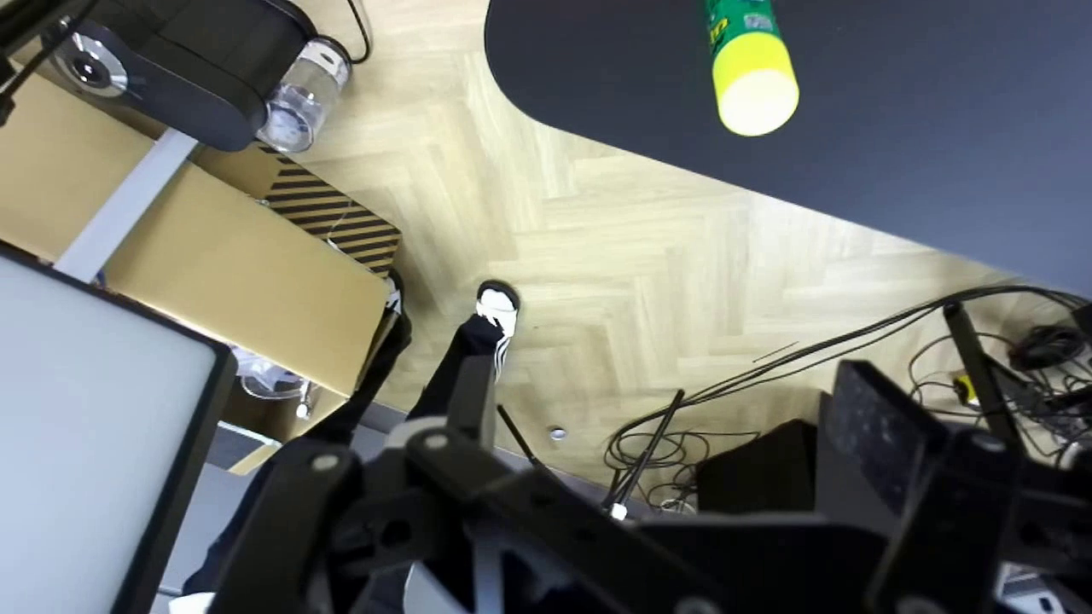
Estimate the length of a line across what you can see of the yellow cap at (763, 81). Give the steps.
True size ≈ 2.9 cm
Endpoints: (715, 91), (793, 76)
Size in the image = √((793 - 715)² + (91 - 76)²) = 79 px
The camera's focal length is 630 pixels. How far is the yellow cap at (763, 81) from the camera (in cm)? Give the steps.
Distance from the camera = focal length · true size / size in the image = 630 · 2.9 / 79 = 23.1 cm
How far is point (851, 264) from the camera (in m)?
1.483
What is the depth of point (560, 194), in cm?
139.2
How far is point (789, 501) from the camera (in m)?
1.878
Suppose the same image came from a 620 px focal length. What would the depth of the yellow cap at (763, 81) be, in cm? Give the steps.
Distance from the camera = focal length · true size / size in the image = 620 · 2.9 / 79 = 22.8 cm
